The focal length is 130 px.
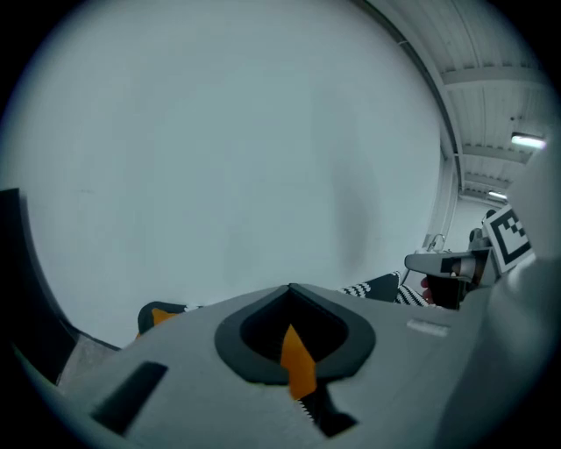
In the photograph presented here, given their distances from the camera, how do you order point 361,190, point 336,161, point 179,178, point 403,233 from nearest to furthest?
1. point 179,178
2. point 336,161
3. point 361,190
4. point 403,233

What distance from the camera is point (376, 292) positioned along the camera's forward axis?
0.676 meters

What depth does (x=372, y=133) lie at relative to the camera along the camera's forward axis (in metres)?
0.446

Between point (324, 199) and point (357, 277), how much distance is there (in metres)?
0.520

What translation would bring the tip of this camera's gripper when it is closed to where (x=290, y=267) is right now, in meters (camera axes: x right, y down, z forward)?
(0.021, 0.116, 0.368)

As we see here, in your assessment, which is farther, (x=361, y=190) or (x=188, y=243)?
(x=361, y=190)

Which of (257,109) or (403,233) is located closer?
(257,109)

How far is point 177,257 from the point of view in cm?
33.1

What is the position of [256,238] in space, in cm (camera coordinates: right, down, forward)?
(-8.3, 5.1, 40.6)

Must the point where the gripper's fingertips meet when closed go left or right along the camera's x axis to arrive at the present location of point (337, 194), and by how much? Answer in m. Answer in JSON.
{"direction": "right", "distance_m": 0.192}

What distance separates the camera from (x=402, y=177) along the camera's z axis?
60.0 cm

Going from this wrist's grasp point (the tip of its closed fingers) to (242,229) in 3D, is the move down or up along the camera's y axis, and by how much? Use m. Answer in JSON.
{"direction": "up", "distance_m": 0.034}

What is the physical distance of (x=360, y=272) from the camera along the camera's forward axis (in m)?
0.658

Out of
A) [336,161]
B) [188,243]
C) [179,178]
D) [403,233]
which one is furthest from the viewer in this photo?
[403,233]

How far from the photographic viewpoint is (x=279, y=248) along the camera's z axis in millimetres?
441

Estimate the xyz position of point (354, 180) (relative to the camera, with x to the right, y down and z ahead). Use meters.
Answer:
(0.285, -0.169, 0.475)

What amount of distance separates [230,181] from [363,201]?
52.7cm

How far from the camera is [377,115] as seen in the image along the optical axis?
431mm

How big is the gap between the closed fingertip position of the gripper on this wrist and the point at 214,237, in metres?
0.324

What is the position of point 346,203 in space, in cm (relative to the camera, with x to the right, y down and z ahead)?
(25.3, -7.5, 49.2)

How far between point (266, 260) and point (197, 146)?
0.397 m

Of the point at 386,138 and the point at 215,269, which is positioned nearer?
the point at 215,269

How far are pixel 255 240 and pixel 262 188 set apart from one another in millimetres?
162

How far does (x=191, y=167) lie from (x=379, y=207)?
783 mm

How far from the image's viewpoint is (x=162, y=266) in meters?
0.318

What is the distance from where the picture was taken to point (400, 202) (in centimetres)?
64.3

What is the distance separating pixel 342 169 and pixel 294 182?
20.2cm
